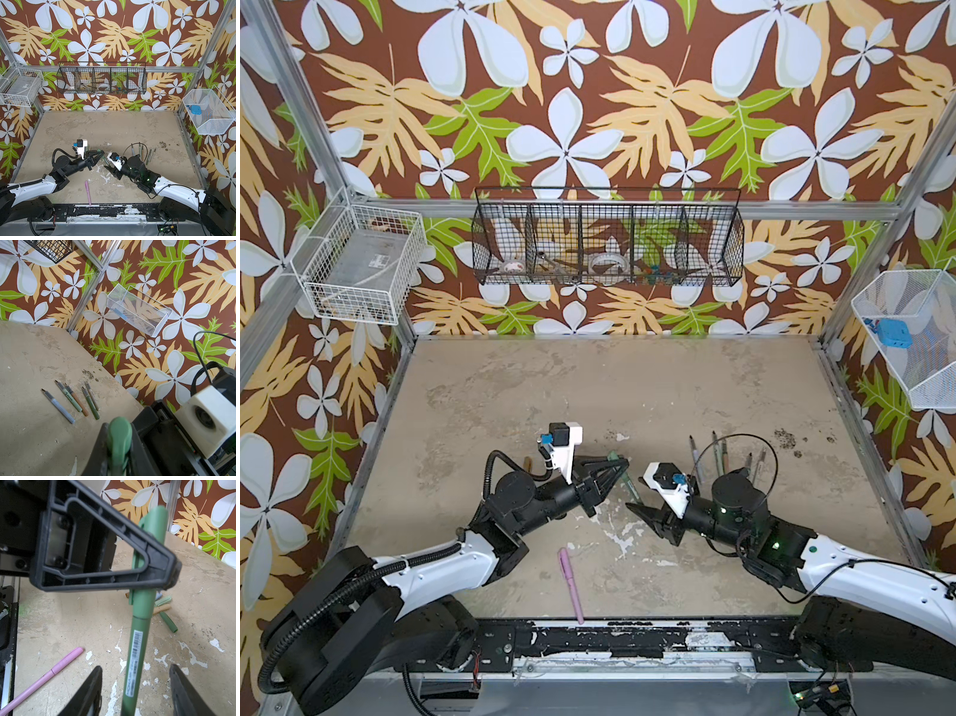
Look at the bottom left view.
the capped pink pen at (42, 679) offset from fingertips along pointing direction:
8.3 cm
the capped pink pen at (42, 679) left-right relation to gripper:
left
